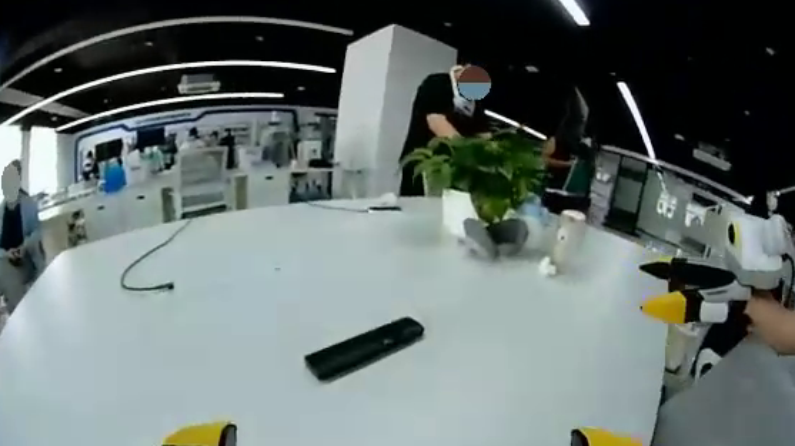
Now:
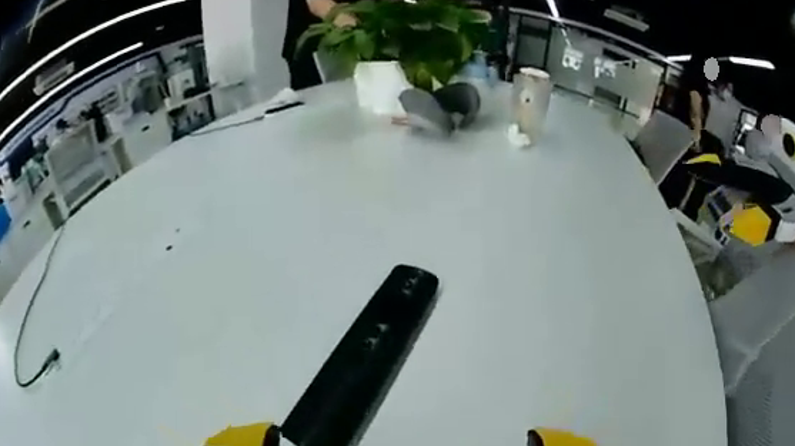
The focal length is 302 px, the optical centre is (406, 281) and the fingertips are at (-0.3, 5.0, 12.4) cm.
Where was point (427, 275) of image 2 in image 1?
[421, 329]
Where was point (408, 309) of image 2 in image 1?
[400, 338]
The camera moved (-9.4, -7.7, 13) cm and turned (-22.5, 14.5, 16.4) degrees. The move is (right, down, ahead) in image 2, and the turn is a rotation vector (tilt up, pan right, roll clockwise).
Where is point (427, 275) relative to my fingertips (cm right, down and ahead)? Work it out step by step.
Same point in image 1: (421, 329)
Lens distortion: small
Without the rotation = (421, 329) rotated by (22.5, -14.5, -16.4) degrees = (339, 214)
Shift in x = 339 − 427 = -88 px
Pixels from centre = 339 − 406 = -67 px
Depth = (focal length × move right − pixels from centre × move ahead) / shift = (302 × (-9.4) − (-67) × 13) / (-88) = (-2838.8 − (-871)) / (-88) = -1967.8 / (-88) = 22.4 cm
Right of the camera = (x − centre x) × depth / focal length = (427 − 406) × 22.4 / 302 = 1.6 cm
Down from the camera = (y − centre y) × depth / focal length = (275 − 281) × 22.4 / 302 = -0.4 cm
Offset = (right, down, depth) − fingertips = (1.6, -0.4, 22.4) − (-0.3, 5.0, 12.4) = (1.9, -5.4, 10.0) cm
Would the fingertips close on that exact spot? no
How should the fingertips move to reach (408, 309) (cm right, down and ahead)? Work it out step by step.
Same point in image 1: (400, 338)
Lens distortion: small
Without the rotation = (400, 338) rotated by (22.5, -14.5, -16.4) degrees = (321, 230)
Shift in x = 321 − 408 = -87 px
Pixels from centre = 321 − 406 = -85 px
Depth = (focal length × move right − pixels from centre × move ahead) / shift = (302 × (-9.4) − (-85) × 13) / (-87) = (-2838.8 − (-1105)) / (-87) = -1733.8 / (-87) = 19.9 cm
Right of the camera = (x − centre x) × depth / focal length = (408 − 406) × 19.9 / 302 = 0.1 cm
Down from the camera = (y − centre y) × depth / focal length = (309 − 281) × 19.9 / 302 = 1.8 cm
Offset = (right, down, depth) − fingertips = (0.1, 1.8, 19.9) − (-0.3, 5.0, 12.4) = (0.4, -3.2, 7.5) cm
Would the fingertips close on that exact spot? no
